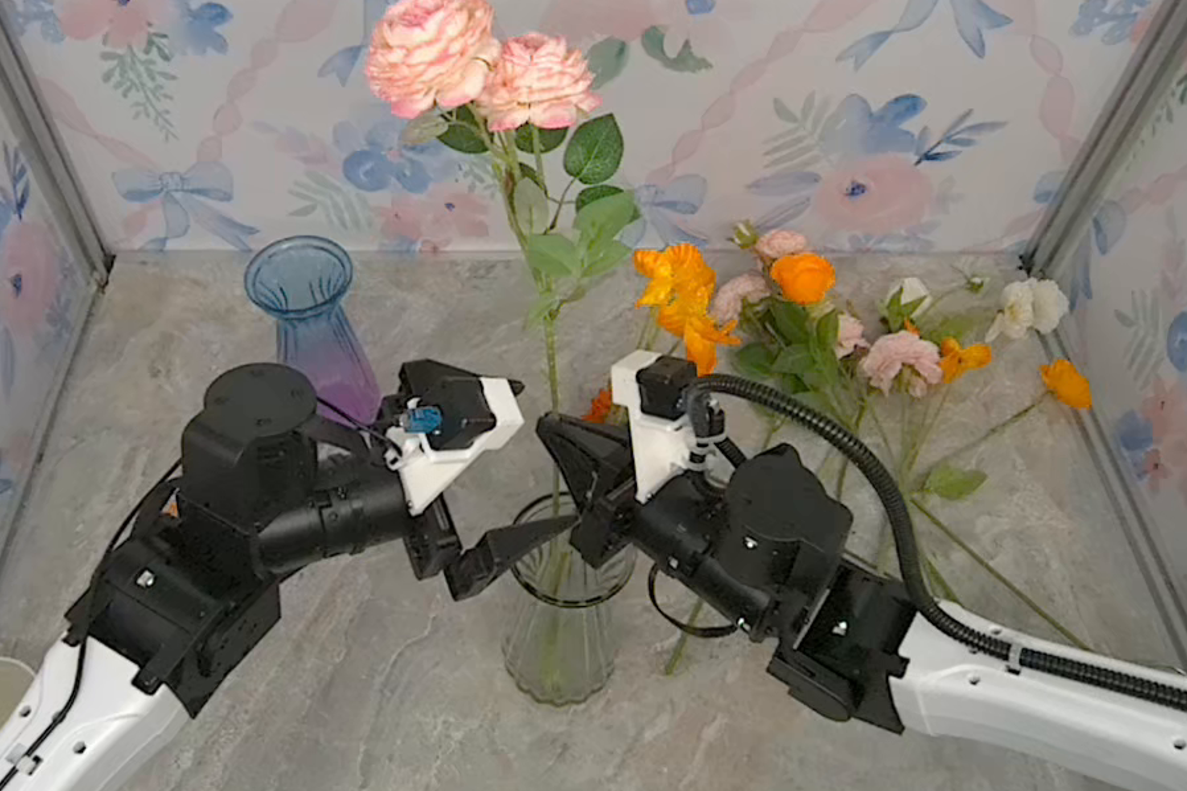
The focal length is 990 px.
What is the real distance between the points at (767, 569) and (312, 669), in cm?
50.1
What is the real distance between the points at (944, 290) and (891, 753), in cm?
58.1
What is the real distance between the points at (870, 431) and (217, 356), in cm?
73.3
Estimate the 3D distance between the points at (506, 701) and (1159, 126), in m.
0.909
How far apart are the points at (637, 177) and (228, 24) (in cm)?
48.9
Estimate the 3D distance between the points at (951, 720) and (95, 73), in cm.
100.0
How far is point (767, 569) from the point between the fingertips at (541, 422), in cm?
20.7
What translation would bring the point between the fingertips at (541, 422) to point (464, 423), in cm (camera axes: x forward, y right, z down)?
-20.5, -4.5, -1.2
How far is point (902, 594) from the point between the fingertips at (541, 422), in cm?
26.3
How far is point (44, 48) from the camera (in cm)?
103.5
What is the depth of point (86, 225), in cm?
120.3
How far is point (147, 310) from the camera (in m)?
1.188
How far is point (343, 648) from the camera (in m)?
0.920
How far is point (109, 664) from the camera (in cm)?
47.5
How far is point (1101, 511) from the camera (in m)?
1.034
